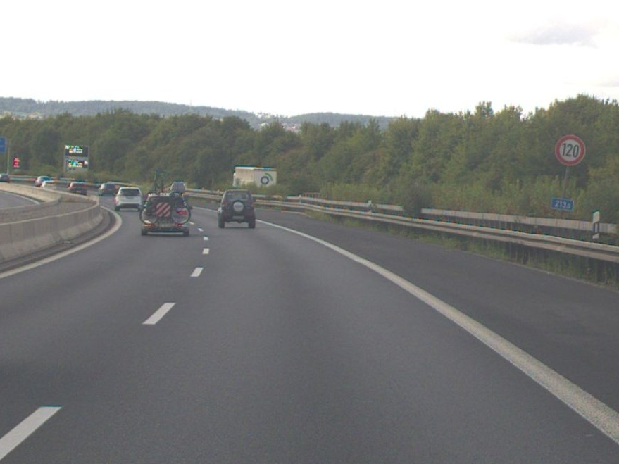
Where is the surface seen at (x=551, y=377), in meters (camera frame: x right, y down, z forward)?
(2.12, 1.26, 21.04)

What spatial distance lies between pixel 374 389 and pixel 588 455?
5.03 meters

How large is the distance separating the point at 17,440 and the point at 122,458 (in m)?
1.19

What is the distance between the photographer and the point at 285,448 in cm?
1471

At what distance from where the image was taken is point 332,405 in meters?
17.9

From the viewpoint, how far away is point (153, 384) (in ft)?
64.7

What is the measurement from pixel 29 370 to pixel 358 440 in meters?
6.18

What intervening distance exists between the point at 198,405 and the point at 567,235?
39943 mm

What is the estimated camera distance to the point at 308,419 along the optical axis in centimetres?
1690

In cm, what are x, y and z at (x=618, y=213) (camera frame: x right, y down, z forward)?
(633, -38, 4934)

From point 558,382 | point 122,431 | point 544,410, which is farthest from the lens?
point 558,382

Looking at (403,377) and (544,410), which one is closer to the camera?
(544,410)

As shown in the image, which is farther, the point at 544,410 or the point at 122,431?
the point at 544,410

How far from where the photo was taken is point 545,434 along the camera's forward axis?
1574 centimetres

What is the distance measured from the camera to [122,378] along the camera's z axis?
809 inches

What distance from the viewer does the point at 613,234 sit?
2004 inches

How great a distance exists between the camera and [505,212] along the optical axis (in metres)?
72.6

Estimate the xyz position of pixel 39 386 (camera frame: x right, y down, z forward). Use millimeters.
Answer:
(-2160, 1232, 19342)

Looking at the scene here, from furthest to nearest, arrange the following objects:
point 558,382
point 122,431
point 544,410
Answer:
point 558,382
point 544,410
point 122,431

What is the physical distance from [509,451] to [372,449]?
86 centimetres

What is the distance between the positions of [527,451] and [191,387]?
5.59 m

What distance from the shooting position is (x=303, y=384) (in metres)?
20.0
